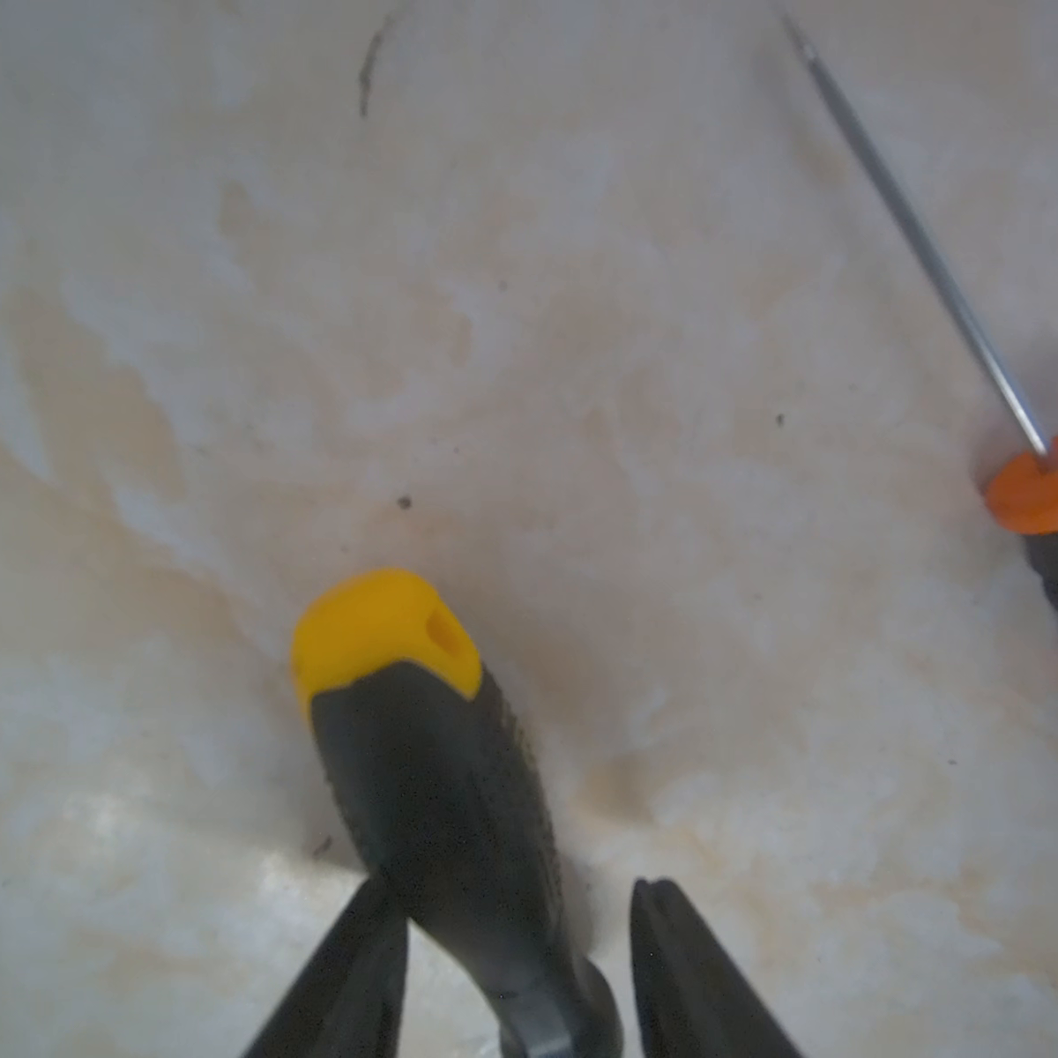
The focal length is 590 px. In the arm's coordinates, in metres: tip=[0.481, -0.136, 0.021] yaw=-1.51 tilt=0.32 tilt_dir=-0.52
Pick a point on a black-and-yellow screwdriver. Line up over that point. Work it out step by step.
Black-and-yellow screwdriver: pixel (421, 733)
Going straight down, the gripper lands at: (500, 893)
Offset right in the image ≈ -0.012 m
Offset up in the image ≈ 0.035 m
Image right, in the arm's axes = (cos(yaw), sin(yaw)) = (cos(-1.51), sin(-1.51)) = (0.061, -0.998)
Image up, in the arm's axes = (-sin(yaw), cos(yaw)) = (0.998, 0.061)
Move = offset right × image right + offset up × image up = -0.012 × (0.061, -0.998) + 0.035 × (0.998, 0.061) = (0.034, 0.014) m
Goal = tip + move = (0.481, -0.136) + (0.034, 0.014) = (0.515, -0.122) m
Distance to move = √(0.034² + 0.014²) = 0.037 m
Already lined up (within 0.02 m)? 0.037 ≥ 0.02, so no
